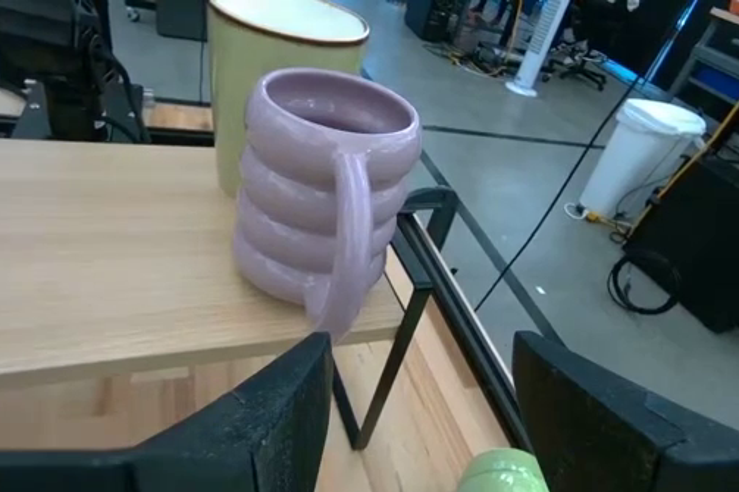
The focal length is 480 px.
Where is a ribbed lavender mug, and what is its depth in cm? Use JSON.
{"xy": [329, 159], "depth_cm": 20.2}
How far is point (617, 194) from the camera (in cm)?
260.5
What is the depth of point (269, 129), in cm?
20.6
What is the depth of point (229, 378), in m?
0.385
